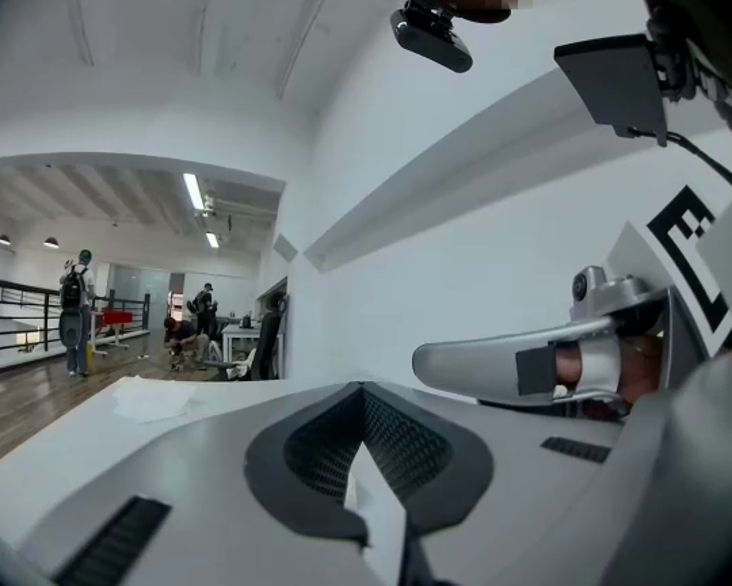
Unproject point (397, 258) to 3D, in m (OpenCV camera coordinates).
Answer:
(0.135, -0.146, 0.849)

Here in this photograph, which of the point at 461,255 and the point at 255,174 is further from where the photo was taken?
the point at 255,174

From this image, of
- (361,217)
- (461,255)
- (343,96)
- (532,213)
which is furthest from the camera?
(343,96)

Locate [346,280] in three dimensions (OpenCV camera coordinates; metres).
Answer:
(-0.120, -0.078, 1.239)

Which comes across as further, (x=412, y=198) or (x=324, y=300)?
(x=324, y=300)

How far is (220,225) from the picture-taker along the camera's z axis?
3.740 metres

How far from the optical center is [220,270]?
4625 millimetres

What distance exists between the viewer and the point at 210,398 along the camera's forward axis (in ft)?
1.652

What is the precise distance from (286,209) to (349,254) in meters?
0.772

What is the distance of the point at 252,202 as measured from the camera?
10.169 feet

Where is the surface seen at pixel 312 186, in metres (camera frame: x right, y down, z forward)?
(-0.430, -0.862, 1.501)

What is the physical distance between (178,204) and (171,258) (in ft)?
5.188

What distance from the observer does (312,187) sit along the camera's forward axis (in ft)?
4.844

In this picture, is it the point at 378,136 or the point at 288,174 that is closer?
the point at 378,136

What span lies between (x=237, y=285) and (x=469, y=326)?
562.9 cm

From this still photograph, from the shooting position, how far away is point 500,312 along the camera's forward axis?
0.482 meters

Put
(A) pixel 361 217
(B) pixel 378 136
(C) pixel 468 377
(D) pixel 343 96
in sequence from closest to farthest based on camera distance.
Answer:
(C) pixel 468 377 → (B) pixel 378 136 → (A) pixel 361 217 → (D) pixel 343 96

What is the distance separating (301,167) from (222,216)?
2.832 m

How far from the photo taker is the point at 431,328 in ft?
2.218

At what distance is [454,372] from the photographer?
112 mm

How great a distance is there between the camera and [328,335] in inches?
55.56

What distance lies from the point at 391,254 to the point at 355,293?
0.341 meters

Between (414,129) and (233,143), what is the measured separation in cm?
168.7
